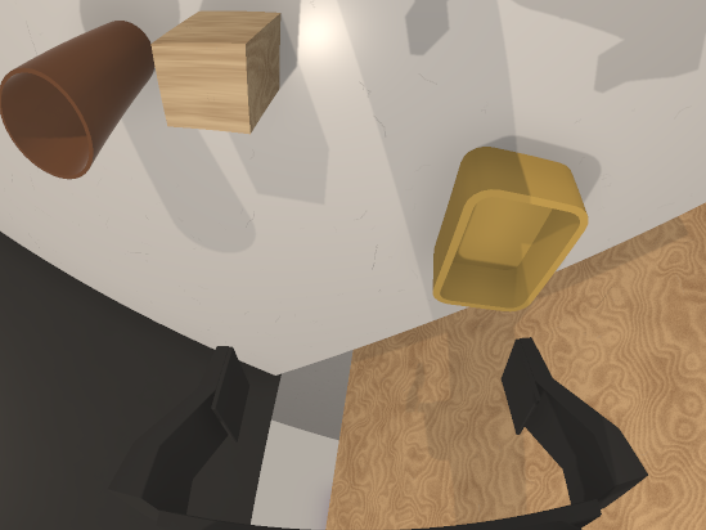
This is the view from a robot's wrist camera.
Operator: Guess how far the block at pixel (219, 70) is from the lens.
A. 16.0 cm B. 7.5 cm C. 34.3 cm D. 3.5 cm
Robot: A
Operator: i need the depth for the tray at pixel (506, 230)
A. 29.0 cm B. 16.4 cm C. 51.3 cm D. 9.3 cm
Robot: A
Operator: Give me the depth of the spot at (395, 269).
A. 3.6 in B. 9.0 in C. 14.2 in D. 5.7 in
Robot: C
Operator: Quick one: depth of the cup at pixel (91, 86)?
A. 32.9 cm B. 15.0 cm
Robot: B
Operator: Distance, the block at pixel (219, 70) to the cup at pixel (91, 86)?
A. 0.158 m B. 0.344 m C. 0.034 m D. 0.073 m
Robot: D
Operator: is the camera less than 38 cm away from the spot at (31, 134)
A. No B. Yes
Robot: B
